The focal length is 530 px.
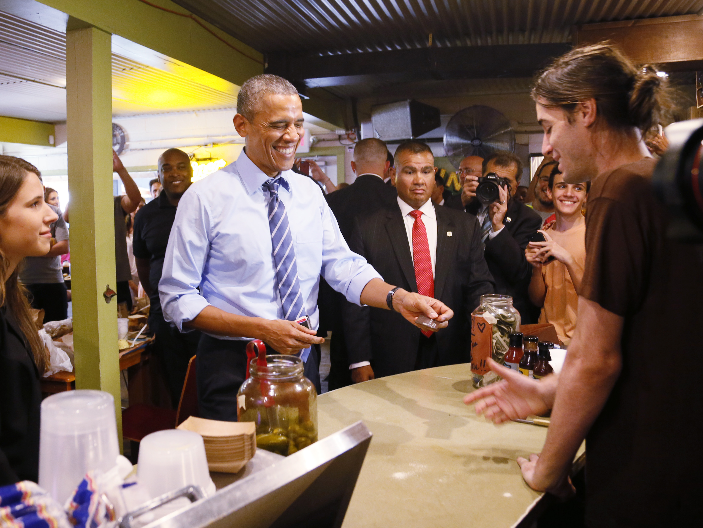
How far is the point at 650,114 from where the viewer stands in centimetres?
105

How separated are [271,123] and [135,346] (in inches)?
84.0

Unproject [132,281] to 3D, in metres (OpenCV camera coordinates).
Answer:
(-2.73, 0.22, 6.59)

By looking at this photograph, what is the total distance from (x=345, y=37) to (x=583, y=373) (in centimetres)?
442

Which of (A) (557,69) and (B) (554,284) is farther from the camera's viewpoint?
(B) (554,284)

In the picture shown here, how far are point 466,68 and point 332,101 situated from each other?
3066mm

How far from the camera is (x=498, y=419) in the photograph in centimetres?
117

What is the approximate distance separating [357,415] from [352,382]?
1266 millimetres

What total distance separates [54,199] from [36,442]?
184 inches

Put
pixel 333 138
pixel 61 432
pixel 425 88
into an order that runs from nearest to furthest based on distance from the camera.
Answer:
pixel 61 432, pixel 425 88, pixel 333 138

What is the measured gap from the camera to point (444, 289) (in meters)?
2.60

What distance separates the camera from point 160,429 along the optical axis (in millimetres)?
2801

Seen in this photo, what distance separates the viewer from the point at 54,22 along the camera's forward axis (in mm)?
2894

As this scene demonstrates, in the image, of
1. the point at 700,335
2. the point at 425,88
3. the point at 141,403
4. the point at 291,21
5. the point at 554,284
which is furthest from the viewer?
the point at 425,88

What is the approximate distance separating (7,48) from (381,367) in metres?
4.77

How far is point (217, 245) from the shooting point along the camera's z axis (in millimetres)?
1817

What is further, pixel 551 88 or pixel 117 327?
pixel 117 327

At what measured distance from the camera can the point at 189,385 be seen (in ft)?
6.84

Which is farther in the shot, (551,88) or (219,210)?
(219,210)

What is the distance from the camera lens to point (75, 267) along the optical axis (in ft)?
9.82

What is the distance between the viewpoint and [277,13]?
162 inches

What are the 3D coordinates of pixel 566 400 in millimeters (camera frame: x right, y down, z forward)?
(408, 259, 992)

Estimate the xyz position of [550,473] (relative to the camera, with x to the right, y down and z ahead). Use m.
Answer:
(0.41, 0.43, 1.08)
